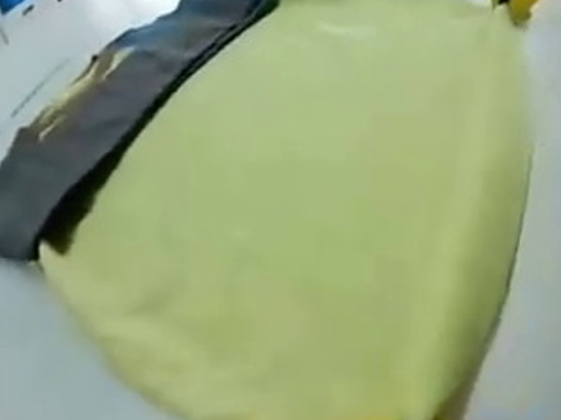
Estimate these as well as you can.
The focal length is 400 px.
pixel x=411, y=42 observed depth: 0.258m.
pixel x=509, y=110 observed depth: 0.192m.
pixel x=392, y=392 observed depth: 0.121m.
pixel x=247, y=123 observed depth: 0.234m.
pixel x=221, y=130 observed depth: 0.236m.
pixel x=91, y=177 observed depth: 0.246m.
